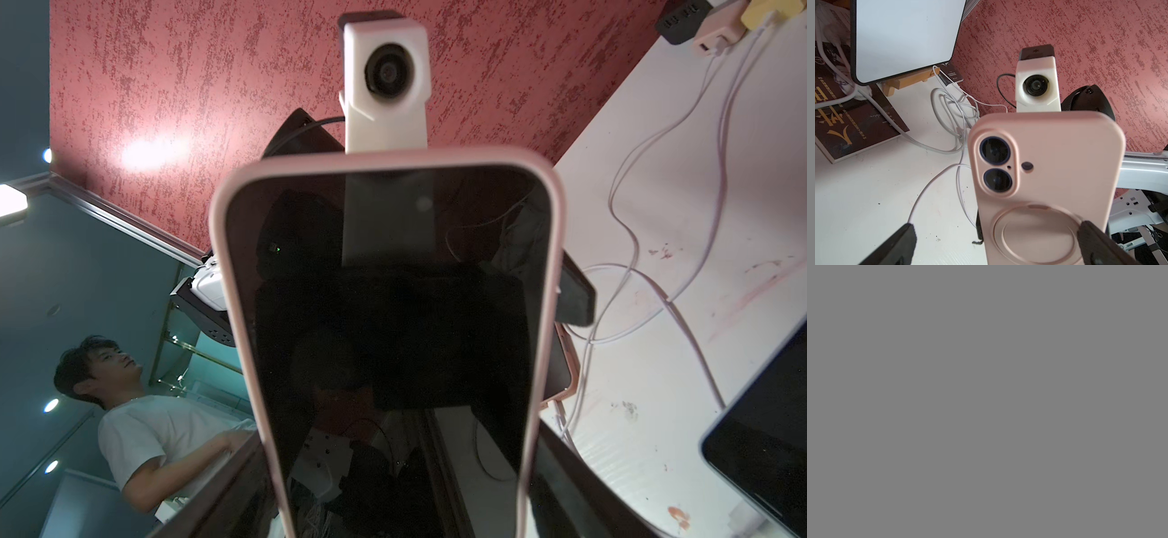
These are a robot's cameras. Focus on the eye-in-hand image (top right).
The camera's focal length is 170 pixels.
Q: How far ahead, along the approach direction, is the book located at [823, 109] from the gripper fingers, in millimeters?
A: about 186 millimeters
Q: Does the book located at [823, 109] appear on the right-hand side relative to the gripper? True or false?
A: false
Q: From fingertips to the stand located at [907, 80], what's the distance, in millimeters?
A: about 384 millimeters
